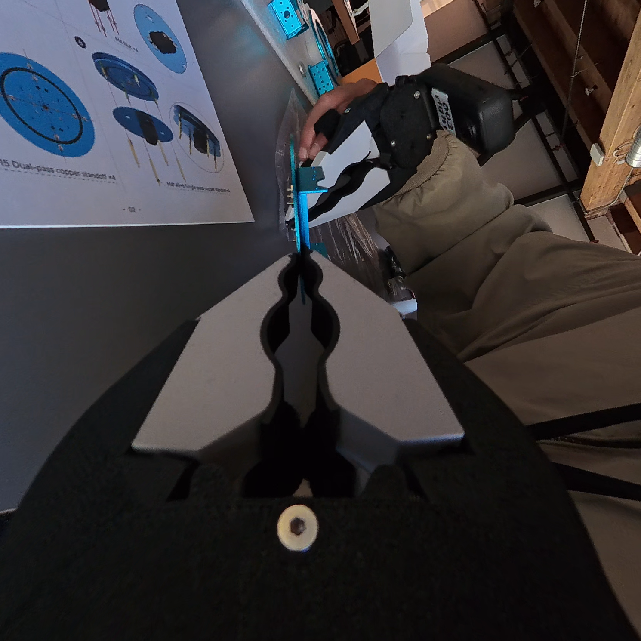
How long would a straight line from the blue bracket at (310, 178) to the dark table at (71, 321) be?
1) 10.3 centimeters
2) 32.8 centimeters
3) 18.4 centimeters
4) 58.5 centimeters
1)
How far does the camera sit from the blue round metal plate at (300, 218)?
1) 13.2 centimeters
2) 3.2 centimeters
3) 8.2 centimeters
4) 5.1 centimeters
1)
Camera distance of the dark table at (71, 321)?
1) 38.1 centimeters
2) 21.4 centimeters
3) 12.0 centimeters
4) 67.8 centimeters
3)
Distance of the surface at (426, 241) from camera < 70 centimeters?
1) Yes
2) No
1)
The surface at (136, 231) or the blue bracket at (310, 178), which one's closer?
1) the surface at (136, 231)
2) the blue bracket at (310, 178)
2)
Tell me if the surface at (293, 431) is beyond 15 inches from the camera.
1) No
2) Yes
1)
